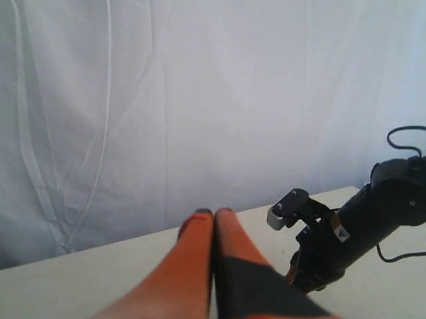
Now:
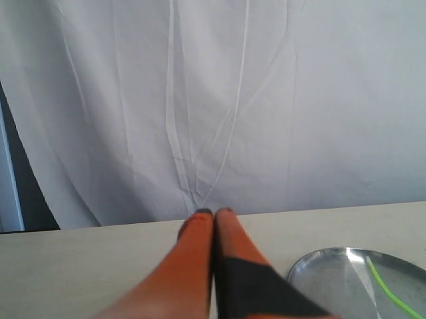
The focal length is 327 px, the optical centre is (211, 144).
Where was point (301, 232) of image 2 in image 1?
hidden
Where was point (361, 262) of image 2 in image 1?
hidden
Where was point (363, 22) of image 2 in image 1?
[224, 44]
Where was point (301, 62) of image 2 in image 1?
[170, 81]
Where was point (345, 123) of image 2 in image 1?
[215, 137]
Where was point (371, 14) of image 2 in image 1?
[230, 37]
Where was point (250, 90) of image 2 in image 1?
[120, 108]
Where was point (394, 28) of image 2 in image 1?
[251, 51]
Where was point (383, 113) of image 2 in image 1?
[247, 127]
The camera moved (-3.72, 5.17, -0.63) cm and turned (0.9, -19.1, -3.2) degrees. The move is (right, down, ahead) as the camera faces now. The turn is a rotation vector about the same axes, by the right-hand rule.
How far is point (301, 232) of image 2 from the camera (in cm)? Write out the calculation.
In image 1: hidden, so can't triangulate
Depth ~ 61.7 cm
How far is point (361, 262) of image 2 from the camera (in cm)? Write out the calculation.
In image 1: hidden, so can't triangulate
Depth ~ 53.2 cm
